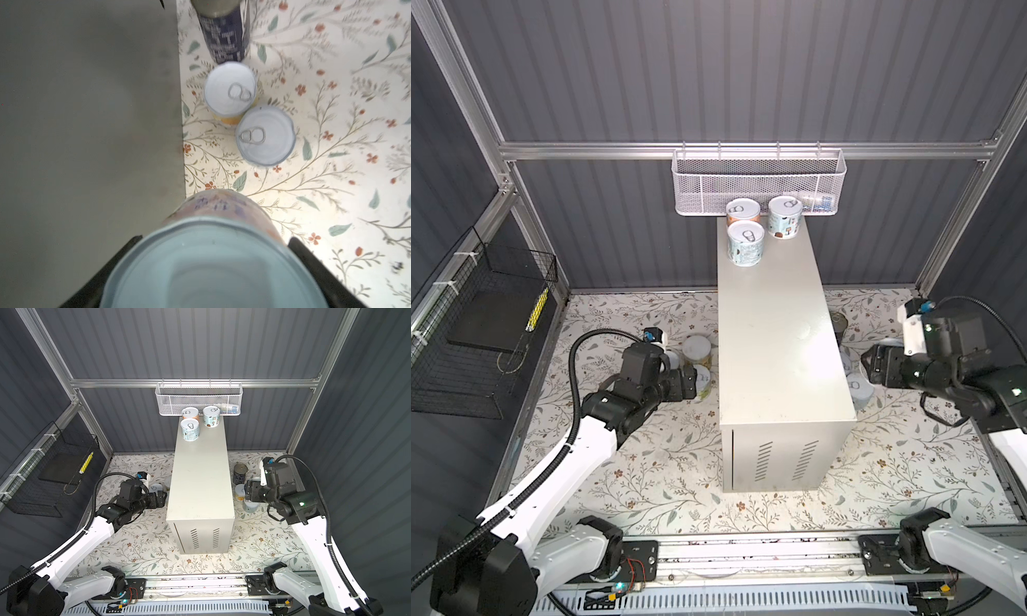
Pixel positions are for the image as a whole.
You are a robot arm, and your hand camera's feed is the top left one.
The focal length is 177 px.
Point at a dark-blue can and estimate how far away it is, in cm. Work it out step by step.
Position in the image: (223, 28)
Edge pixels: (200, 29), (249, 23)
Size in pixels = sqrt((249 - 200)**2 + (29 - 23)**2) = 49 px
Real size ~ 6.9 cm
Depth = focal length * real size / size in pixels = 177 * 6.9 / 49 = 24.9 cm
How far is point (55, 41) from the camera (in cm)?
11.5
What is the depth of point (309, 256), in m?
0.076
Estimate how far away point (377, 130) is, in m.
0.254
